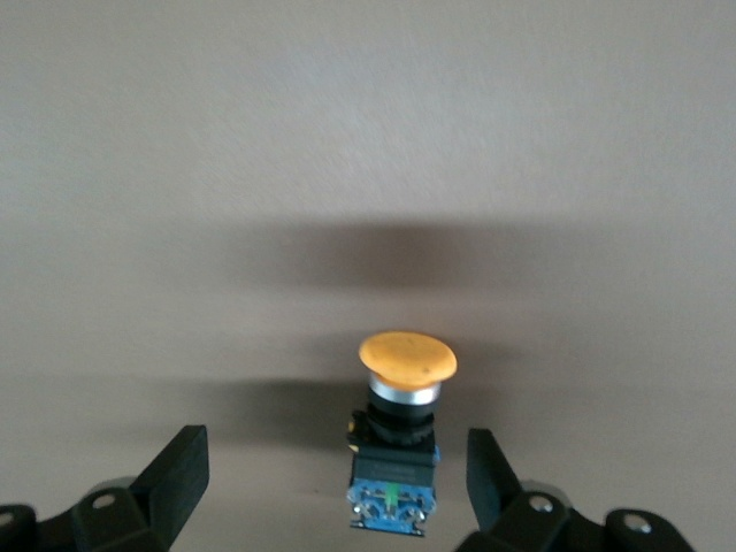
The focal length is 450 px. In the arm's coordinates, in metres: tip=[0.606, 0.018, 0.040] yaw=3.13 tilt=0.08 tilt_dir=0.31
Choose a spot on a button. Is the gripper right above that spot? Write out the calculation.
Button: at (399, 442)
Where the gripper would land: (353, 394)
Offset right in the image ≈ 0.021 m
Offset up in the image ≈ -0.010 m
Image right, in the arm's axes = (cos(yaw), sin(yaw)) = (cos(3.13), sin(3.13)) = (-1.000, 0.012)
Image up, in the arm's axes = (-sin(yaw), cos(yaw)) = (-0.012, -1.000)
Move = offset right * image right + offset up * image up = 0.021 * (-1.000, 0.012) + (-0.010) * (-0.012, -1.000) = (-0.021, 0.010) m
Goal = tip + move = (0.606, 0.018) + (-0.021, 0.010) = (0.585, 0.028) m
Length of the move = sqrt((-0.021)^2 + 0.010^2) = 0.023 m
Lined up (within 0.02 m)? 0.023 >= 0.02, so no
